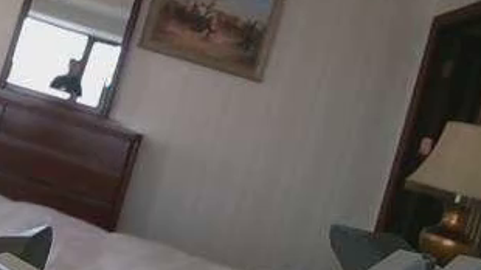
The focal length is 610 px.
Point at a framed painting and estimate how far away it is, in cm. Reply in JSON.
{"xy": [213, 19], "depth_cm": 376.0}
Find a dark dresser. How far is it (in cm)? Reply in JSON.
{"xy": [17, 145], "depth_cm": 323.5}
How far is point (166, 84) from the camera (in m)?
3.746
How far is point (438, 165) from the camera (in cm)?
247.7
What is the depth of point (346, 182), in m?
3.764
